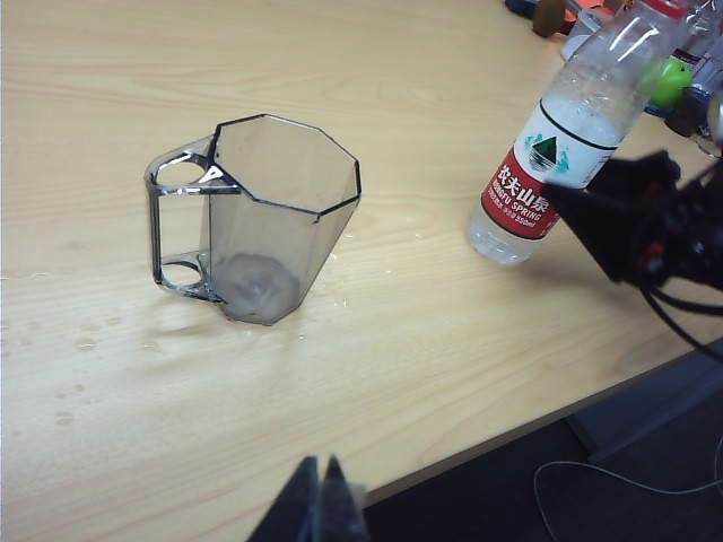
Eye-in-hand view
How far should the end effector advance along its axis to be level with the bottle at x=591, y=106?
289 mm from the fingertips.
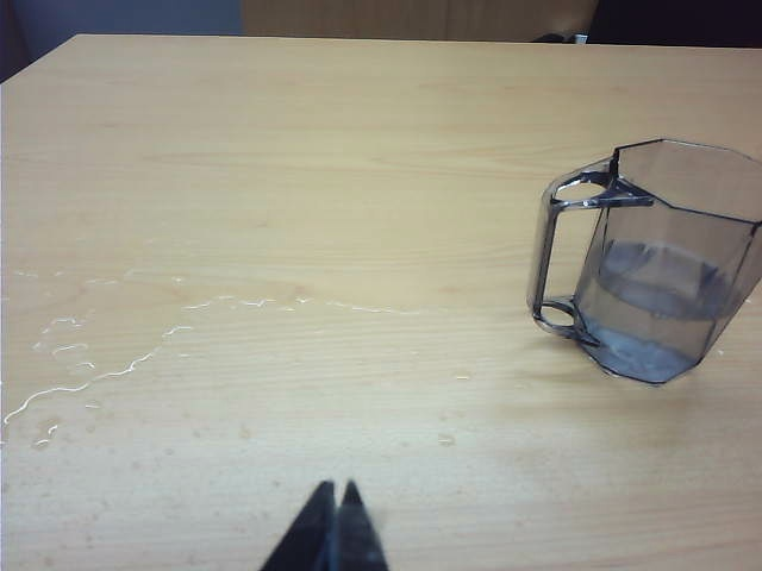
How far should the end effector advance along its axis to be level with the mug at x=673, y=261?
141 mm from the fingertips.
